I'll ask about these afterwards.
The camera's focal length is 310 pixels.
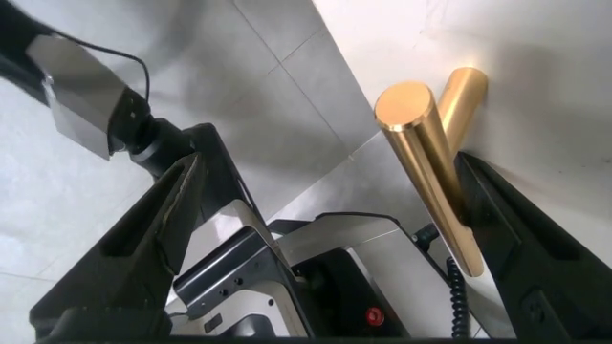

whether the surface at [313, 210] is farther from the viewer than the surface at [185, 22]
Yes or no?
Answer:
Yes
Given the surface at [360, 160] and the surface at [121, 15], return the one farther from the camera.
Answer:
The surface at [360, 160]
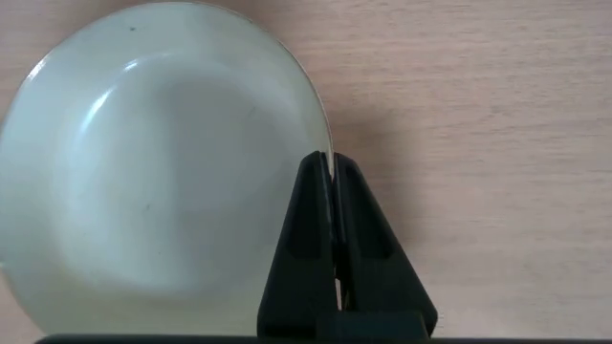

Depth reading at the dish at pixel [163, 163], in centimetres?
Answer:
15.4cm
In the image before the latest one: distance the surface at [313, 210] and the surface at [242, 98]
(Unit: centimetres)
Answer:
40.2cm
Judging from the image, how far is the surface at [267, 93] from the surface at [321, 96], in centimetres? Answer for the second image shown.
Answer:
2.7cm
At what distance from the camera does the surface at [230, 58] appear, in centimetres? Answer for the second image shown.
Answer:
14.4cm
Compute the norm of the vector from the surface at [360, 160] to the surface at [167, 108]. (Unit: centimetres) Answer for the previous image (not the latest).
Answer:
51.9cm
